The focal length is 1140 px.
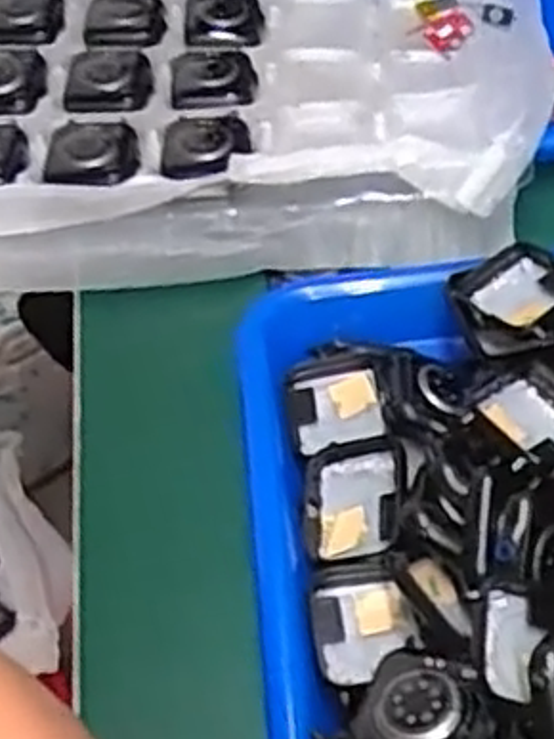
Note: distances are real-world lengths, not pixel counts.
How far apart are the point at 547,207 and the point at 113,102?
199mm

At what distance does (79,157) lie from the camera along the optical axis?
488mm

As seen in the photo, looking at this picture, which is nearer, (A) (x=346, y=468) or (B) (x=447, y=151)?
(A) (x=346, y=468)

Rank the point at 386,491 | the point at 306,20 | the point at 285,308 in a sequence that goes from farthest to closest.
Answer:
the point at 306,20
the point at 285,308
the point at 386,491

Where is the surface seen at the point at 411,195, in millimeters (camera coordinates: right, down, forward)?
(55, -70, 459)

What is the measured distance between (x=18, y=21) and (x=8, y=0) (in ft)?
0.058

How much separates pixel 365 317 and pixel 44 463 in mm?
968

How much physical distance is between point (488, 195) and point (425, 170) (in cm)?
2.8

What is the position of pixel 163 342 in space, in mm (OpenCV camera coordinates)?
(-48, -11, 495)

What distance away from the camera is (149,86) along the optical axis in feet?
1.708

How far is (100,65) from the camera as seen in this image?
0.536 m

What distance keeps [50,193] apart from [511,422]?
21.2 cm

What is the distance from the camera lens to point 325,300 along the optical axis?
448 millimetres

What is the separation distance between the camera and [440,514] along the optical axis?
14.33 inches

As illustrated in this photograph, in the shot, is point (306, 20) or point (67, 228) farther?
point (306, 20)

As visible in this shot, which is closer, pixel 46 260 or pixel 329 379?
pixel 329 379

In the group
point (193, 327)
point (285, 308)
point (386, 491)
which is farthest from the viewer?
point (193, 327)

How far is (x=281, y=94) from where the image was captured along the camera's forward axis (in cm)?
51.3

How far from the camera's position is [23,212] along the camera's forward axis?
1.539 ft

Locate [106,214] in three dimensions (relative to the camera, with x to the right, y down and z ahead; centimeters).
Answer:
(-6.9, -6.3, 47.2)

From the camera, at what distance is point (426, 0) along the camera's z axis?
22.26 inches

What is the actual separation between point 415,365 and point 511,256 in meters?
0.055

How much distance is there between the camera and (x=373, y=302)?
447 mm
